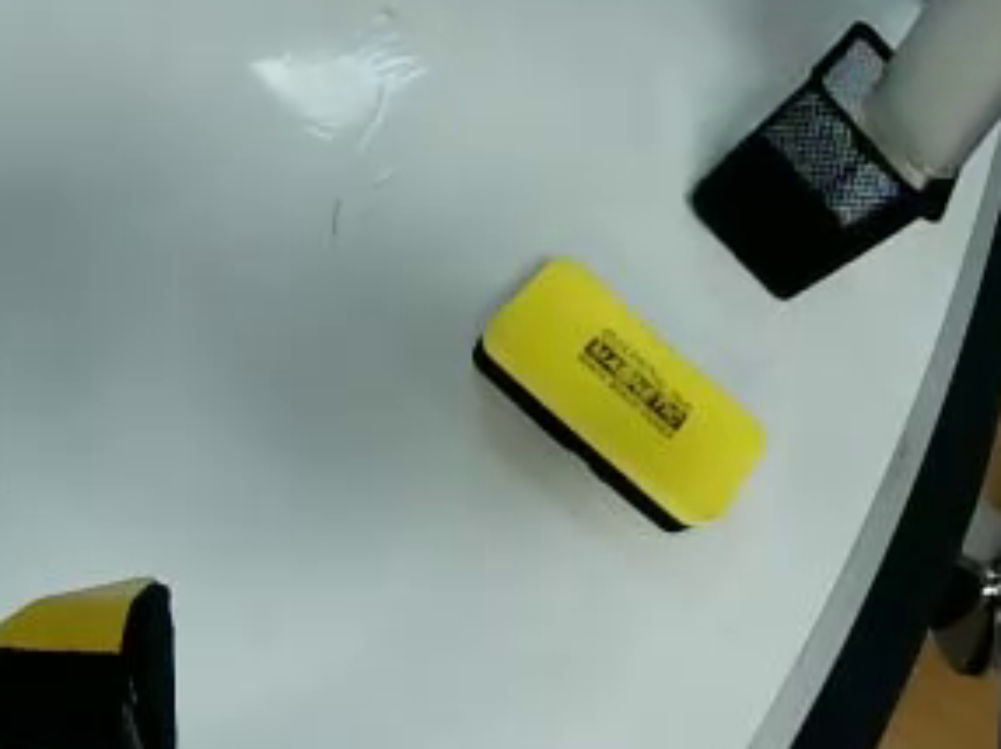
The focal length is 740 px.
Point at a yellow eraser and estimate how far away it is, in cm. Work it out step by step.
Location: (582, 365)
Edge pixels: (513, 301), (732, 496)
Span in pixels = √((732 - 513)² + (496 - 301)²) = 293 px
Actual span ≈ 10.9 cm
Distance from the camera = focal length × actual span / span in pixels = 740 × 10.9 / 293 = 27.5 cm
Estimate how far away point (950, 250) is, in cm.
42.5
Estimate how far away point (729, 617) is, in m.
0.265
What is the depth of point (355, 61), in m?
0.327
